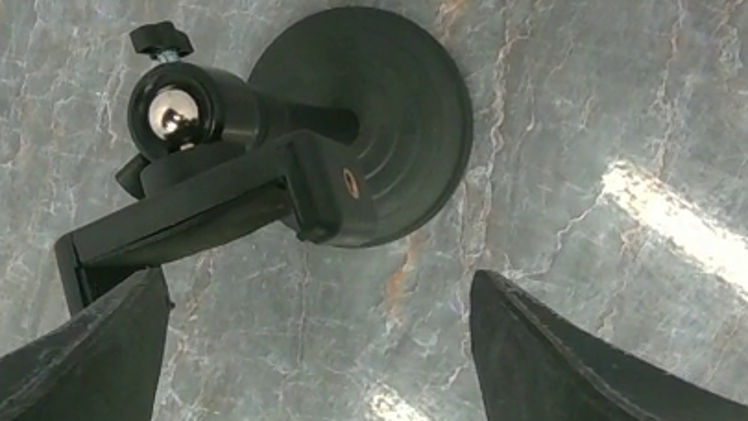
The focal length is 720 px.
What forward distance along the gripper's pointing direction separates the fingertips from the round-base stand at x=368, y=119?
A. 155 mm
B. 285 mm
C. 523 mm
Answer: A. 155 mm
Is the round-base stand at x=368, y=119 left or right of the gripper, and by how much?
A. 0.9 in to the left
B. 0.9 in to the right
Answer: B. 0.9 in to the right
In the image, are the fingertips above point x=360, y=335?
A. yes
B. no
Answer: A. yes
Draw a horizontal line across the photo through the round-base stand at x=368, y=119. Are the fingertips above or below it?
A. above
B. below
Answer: B. below
